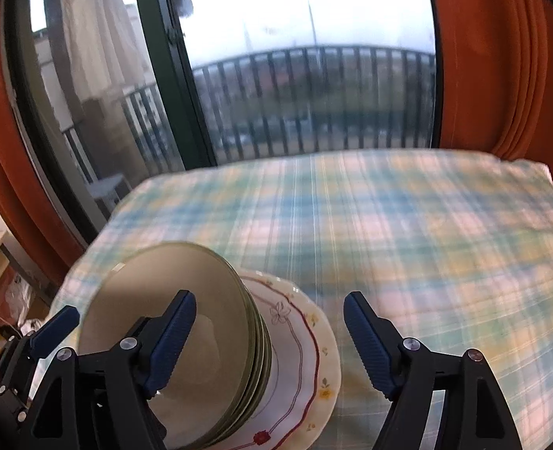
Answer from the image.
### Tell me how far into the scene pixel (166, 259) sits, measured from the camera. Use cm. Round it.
14

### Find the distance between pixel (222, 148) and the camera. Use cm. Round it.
72

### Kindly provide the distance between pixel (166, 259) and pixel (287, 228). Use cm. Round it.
22

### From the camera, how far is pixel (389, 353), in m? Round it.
0.07

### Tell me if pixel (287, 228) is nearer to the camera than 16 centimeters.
no

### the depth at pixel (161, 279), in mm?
139

